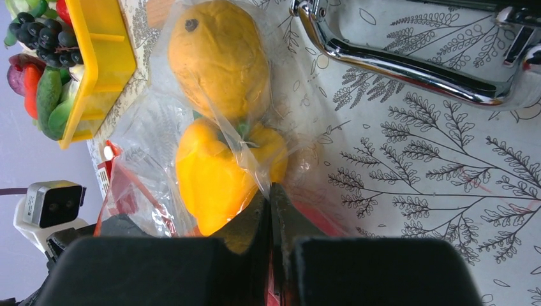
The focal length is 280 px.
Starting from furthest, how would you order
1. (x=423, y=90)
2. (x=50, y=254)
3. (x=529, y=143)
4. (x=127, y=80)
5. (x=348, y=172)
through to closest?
(x=127, y=80)
(x=50, y=254)
(x=348, y=172)
(x=423, y=90)
(x=529, y=143)

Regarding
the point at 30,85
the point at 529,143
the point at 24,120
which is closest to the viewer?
the point at 529,143

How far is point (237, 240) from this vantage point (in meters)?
0.07

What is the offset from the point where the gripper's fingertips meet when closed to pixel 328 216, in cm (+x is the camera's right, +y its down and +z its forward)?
(3.9, 2.4, 4.3)

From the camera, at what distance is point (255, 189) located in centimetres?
14.9

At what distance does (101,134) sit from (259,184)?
54.6 centimetres

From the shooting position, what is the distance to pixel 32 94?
17.26 inches

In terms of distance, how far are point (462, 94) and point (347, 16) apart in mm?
75

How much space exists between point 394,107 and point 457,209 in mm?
60

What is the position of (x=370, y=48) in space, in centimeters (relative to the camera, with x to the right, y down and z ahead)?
(5.1, -5.6, 14.4)

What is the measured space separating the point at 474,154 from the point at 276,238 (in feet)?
0.34

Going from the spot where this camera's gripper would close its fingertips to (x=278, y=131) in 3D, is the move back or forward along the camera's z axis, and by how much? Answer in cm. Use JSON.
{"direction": "forward", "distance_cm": 5.4}

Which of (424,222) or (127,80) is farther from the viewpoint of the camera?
(127,80)

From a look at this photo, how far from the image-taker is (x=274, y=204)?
0.368 feet

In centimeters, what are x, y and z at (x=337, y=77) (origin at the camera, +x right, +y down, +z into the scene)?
(3.9, -4.7, 16.6)

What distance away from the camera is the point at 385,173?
0.16 m

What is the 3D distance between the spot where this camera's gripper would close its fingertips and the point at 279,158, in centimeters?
3.0

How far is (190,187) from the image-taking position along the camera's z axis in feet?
0.55

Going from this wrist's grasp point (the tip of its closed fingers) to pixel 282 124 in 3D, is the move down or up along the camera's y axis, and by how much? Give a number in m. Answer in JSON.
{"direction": "up", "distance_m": 0.041}

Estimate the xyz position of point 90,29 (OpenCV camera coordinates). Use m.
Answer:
(-0.217, -0.151, 0.324)

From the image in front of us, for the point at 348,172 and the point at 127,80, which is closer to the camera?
the point at 348,172

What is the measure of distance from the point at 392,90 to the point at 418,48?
0.074 ft

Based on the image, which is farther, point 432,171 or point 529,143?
point 432,171

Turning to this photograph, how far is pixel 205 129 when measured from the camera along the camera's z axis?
0.16m

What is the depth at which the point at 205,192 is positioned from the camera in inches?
6.41

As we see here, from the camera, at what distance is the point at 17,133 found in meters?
0.65

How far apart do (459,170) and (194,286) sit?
140mm
